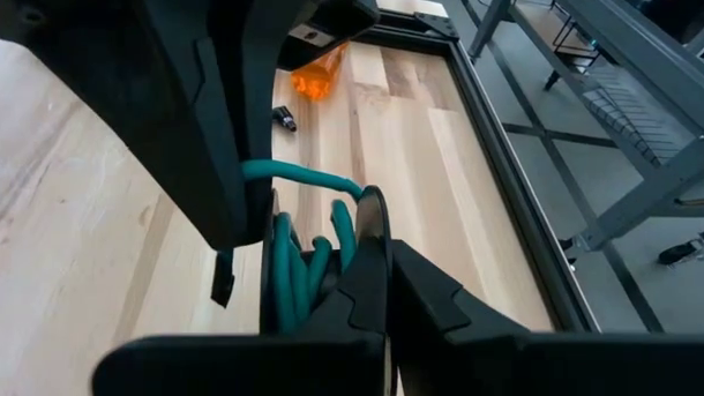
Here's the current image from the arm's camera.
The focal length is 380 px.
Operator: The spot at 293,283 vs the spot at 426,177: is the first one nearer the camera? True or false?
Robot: true
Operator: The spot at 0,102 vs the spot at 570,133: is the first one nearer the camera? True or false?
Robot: true
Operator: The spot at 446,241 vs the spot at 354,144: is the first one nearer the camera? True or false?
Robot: true
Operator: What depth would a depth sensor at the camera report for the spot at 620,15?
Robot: 115.1 cm from the camera.
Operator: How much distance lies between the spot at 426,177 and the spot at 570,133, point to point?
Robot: Roughly 203.6 cm.
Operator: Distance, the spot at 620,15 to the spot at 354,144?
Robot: It's about 123.2 cm.
